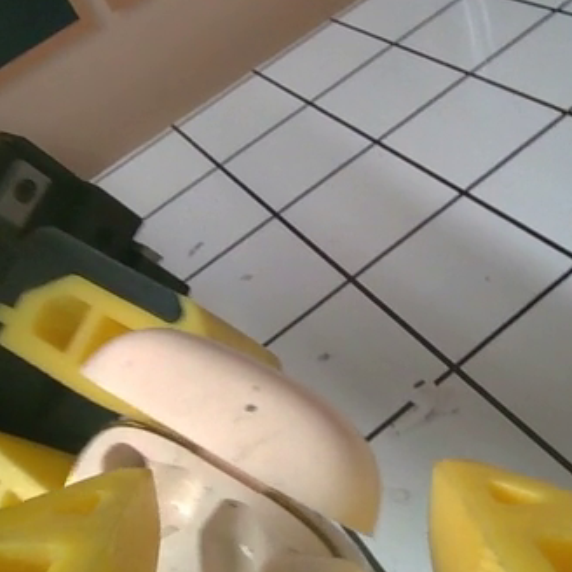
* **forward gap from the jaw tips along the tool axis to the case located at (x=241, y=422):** 0.6 cm
